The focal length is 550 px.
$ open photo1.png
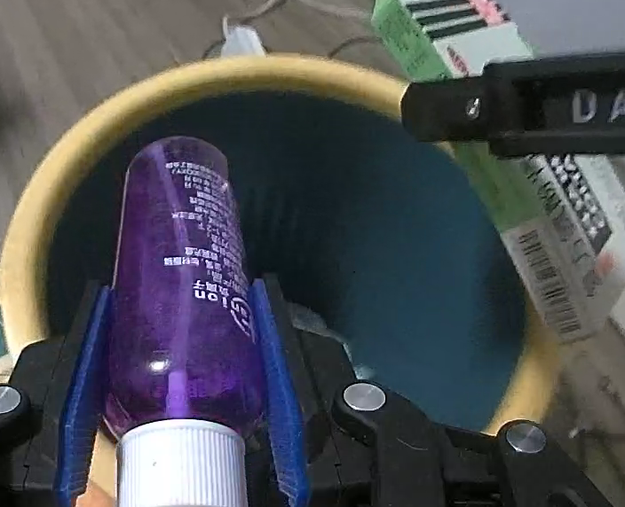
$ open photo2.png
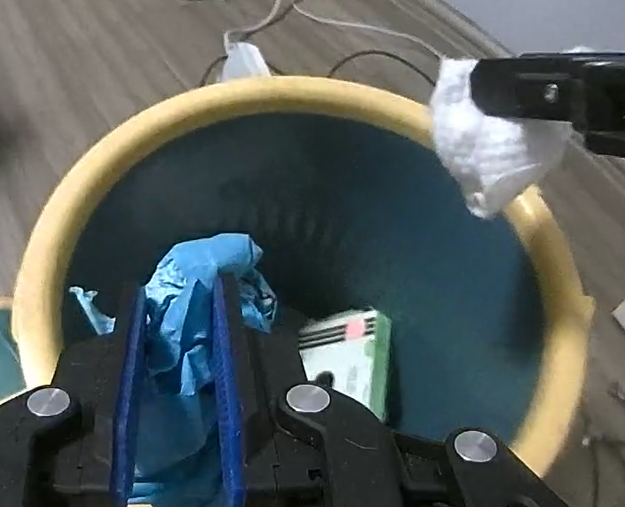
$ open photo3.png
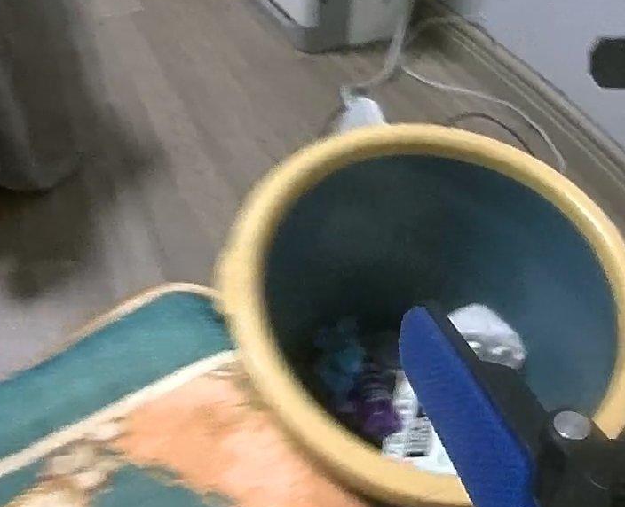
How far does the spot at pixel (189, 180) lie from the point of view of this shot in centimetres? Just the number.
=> 69.9
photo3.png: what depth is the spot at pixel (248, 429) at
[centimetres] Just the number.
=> 25.8
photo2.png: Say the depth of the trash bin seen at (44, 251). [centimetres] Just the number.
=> 21.6
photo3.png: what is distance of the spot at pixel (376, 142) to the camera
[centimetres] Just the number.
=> 36.8
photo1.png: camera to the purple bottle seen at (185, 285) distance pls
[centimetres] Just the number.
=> 10.5
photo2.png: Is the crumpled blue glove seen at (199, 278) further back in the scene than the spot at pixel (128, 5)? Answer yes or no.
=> No.
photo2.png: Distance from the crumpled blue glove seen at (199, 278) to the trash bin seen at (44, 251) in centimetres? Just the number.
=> 13.4
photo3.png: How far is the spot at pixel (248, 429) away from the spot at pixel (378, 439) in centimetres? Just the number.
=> 21.0
